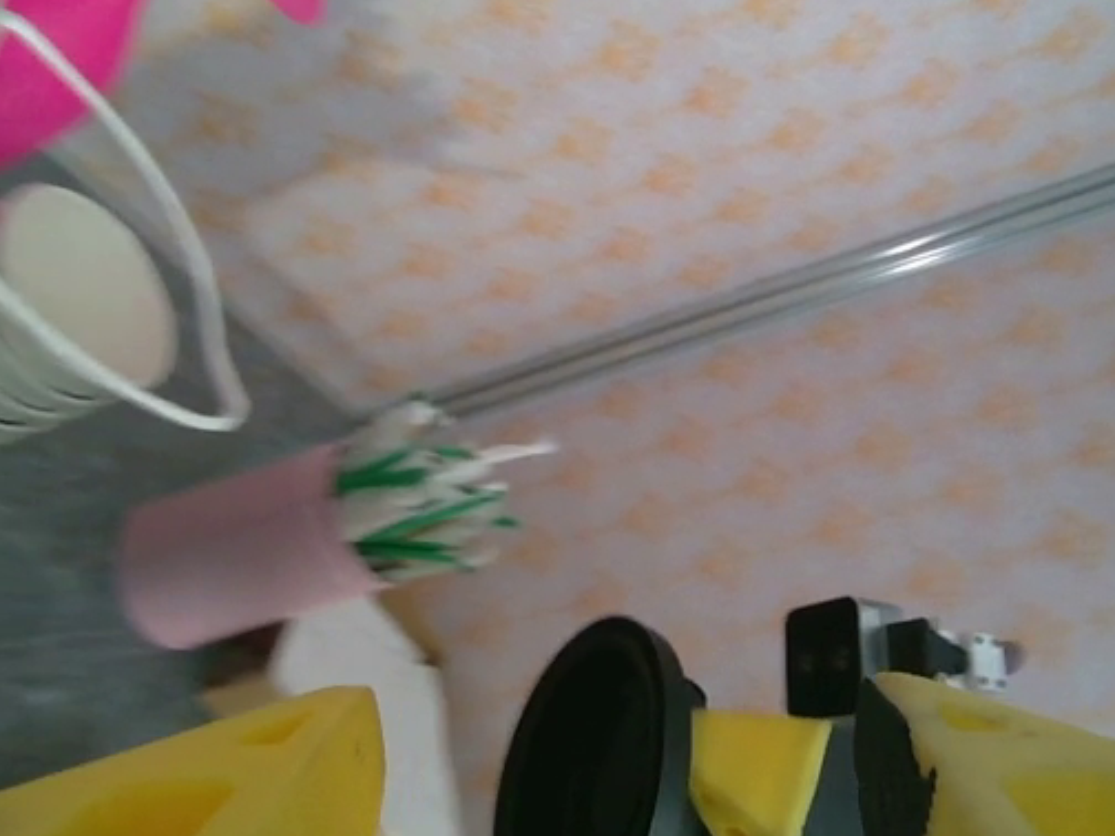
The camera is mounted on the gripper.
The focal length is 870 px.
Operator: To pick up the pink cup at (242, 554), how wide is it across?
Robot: ~9.7 centimeters
